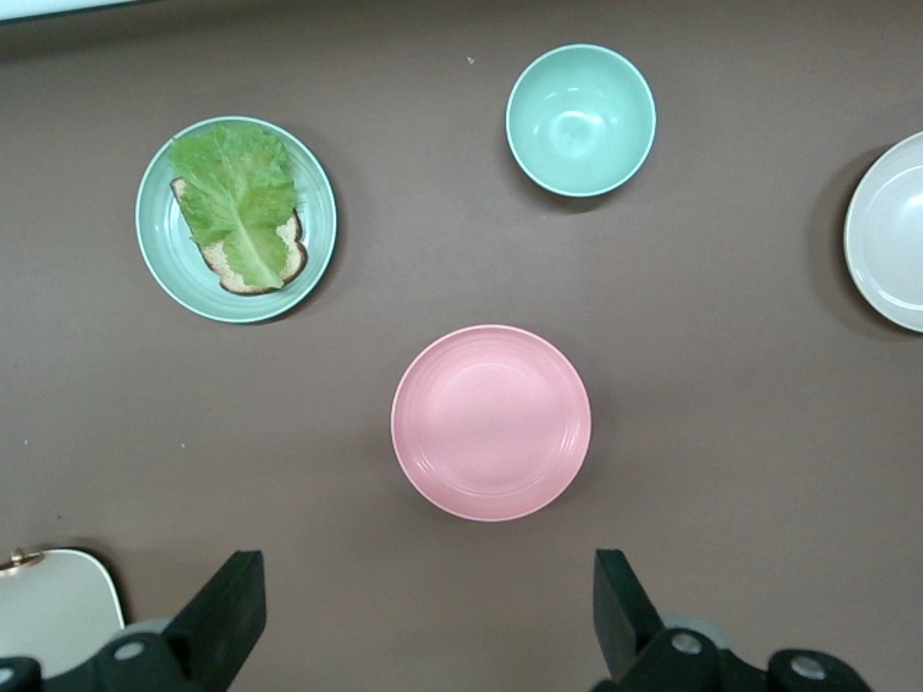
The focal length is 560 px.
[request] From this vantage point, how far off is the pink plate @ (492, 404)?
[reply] Approximately 578 mm
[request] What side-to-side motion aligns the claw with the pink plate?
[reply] 37 mm right
